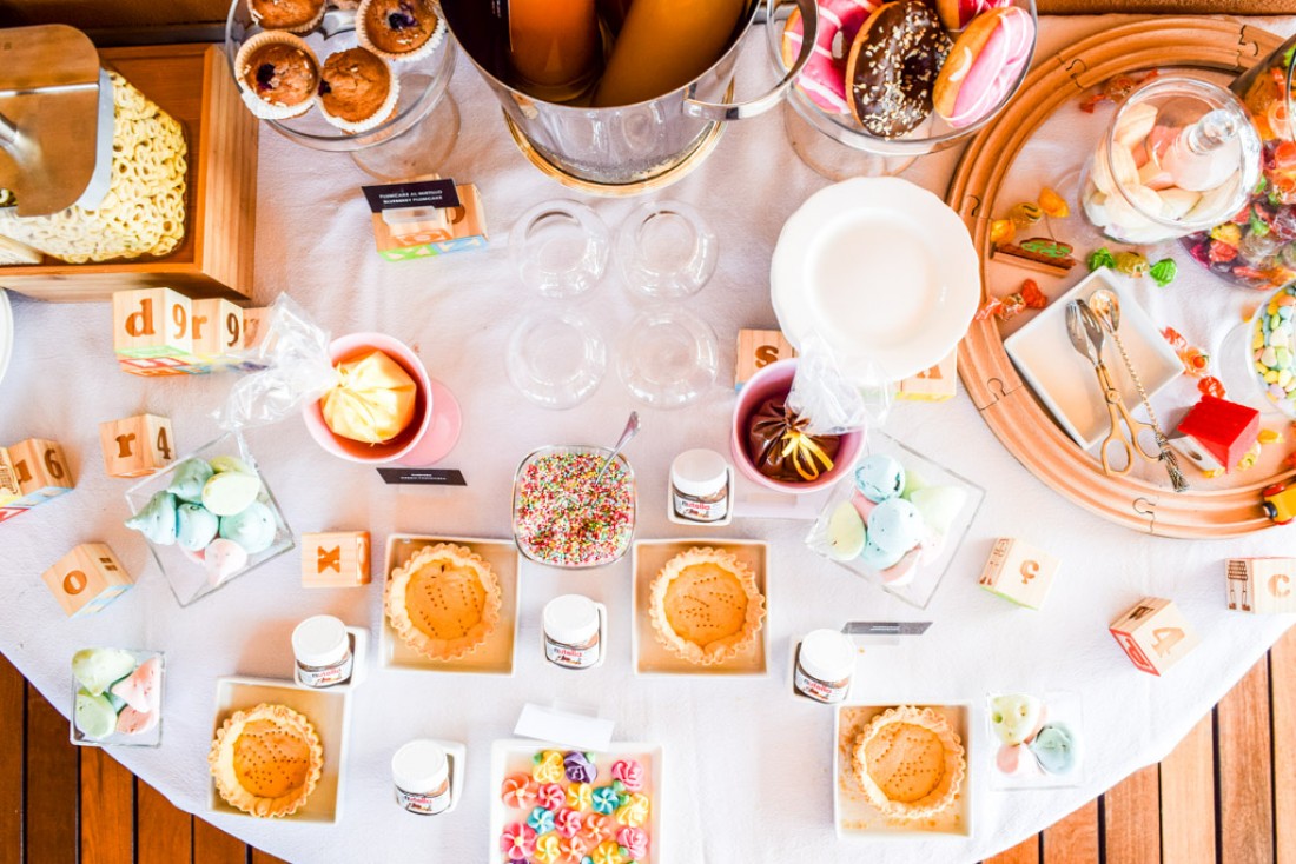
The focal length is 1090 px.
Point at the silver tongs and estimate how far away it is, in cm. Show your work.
Location: (1115, 403)
Edge pixels: (1073, 300), (1132, 465)
Span in pixels = √((1132 − 1073)² + (465 − 300)²) = 175 px
Actual span ≈ 11.8 cm
Depth = focal length × actual span ÷ span in pixels = 1090 × 11.8 ÷ 175 = 73.5 cm
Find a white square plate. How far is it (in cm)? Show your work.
Location: (1076, 370)
Edge pixels: (1022, 376), (1169, 344)
Span in pixels = √((1169 − 1022)² + (376 − 344)²) = 150 px
Actual span ≈ 10.3 cm
Depth = focal length × actual span ÷ span in pixels = 1090 × 10.3 ÷ 150 = 74.8 cm
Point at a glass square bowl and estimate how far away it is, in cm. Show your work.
Location: (928, 479)
Edge pixels: (885, 591), (920, 453)
Span in pixels = √((920 − 885)² + (591 − 453)²) = 142 px
Actual span ≈ 9.5 cm
Depth = focal length × actual span ÷ span in pixels = 1090 × 9.5 ÷ 142 = 72.9 cm
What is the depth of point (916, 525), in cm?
68.3
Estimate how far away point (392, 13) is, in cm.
68.2
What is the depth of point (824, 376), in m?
0.645
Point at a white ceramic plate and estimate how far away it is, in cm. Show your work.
Location: (877, 276)
Edge pixels: (780, 237), (972, 314)
Span in pixels = √((972 − 780)² + (314 − 237)²) = 207 px
Actual span ≈ 13.4 cm
Depth = focal length × actual span ÷ span in pixels = 1090 × 13.4 ÷ 207 = 70.6 cm
